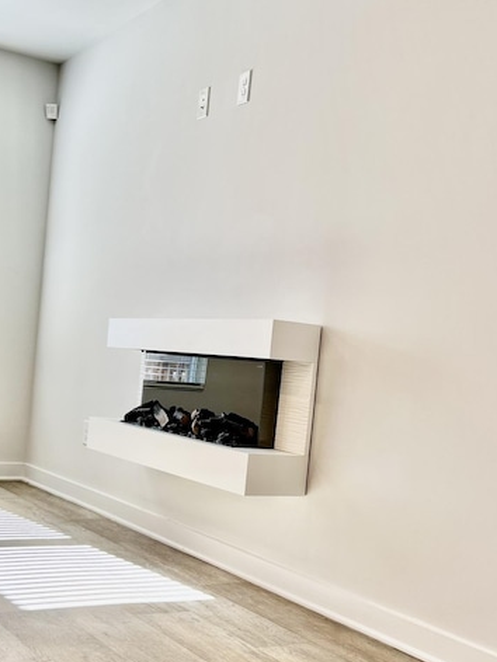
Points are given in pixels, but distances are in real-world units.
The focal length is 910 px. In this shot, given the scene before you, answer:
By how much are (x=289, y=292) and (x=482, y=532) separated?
1245 millimetres

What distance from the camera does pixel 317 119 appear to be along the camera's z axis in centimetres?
340

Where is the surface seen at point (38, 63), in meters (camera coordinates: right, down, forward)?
(-1.28, -1.63, 5.63)

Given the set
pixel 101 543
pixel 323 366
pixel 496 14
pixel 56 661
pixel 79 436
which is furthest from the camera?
pixel 79 436

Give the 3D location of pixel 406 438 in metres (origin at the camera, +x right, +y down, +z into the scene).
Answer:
(0.49, 0.33, 2.83)

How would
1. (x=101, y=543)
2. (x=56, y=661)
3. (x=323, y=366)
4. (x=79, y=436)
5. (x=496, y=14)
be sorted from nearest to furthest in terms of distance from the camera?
(x=56, y=661)
(x=496, y=14)
(x=323, y=366)
(x=101, y=543)
(x=79, y=436)

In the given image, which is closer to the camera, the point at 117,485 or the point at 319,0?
the point at 319,0

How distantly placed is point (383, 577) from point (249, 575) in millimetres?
757

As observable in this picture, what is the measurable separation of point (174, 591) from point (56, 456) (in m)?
2.18

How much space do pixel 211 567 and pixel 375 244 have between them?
4.85 feet

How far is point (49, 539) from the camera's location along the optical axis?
3.81m

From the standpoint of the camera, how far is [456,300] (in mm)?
2715

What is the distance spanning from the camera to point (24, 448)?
5546 millimetres

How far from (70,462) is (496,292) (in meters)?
3.04

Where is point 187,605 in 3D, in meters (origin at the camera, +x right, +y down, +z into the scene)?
(-0.20, 0.92, 2.98)

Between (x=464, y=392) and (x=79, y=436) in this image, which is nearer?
(x=464, y=392)

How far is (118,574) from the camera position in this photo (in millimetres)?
3319

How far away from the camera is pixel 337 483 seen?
10.1 ft

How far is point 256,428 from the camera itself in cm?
331

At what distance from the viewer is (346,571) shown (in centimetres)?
301

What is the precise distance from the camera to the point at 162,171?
173 inches

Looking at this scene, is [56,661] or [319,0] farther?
[319,0]

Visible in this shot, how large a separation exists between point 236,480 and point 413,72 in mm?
1454
